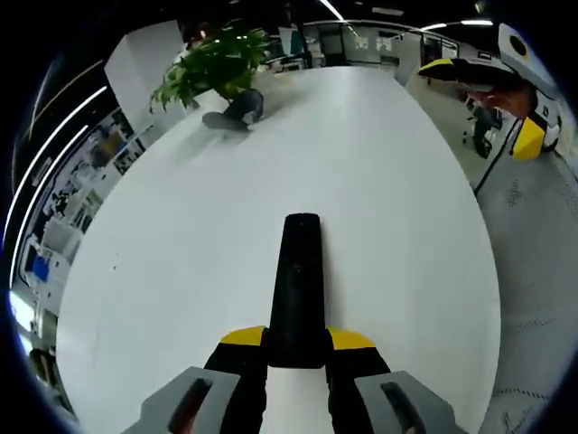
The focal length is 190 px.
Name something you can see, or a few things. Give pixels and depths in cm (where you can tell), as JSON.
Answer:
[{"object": "potted plant", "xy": [217, 59]}, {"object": "big white table", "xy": [163, 271], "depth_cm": 21.4}, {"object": "black remote", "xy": [296, 280], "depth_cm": 12.8}]

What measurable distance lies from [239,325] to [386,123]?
1.402 feet

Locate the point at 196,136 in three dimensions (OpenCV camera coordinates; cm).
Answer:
(-32.4, -30.2, 48.8)

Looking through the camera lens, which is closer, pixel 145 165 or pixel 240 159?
pixel 240 159

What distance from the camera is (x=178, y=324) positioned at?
0.169 metres

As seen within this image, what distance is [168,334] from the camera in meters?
0.162

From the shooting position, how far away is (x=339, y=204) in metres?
0.220

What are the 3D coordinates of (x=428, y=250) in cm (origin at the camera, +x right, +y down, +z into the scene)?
(13.6, 1.9, 16.6)

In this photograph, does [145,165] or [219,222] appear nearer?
[219,222]

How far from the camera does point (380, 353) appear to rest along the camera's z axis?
0.125 metres

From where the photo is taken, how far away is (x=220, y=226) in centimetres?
23.7

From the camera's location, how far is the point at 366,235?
0.191 meters

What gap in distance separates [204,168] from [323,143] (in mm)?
238

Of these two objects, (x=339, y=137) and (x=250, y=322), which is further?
(x=339, y=137)

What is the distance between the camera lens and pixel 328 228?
0.673ft

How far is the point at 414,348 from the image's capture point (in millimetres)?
119

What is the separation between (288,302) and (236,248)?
0.119m

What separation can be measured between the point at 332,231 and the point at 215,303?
14.7 centimetres
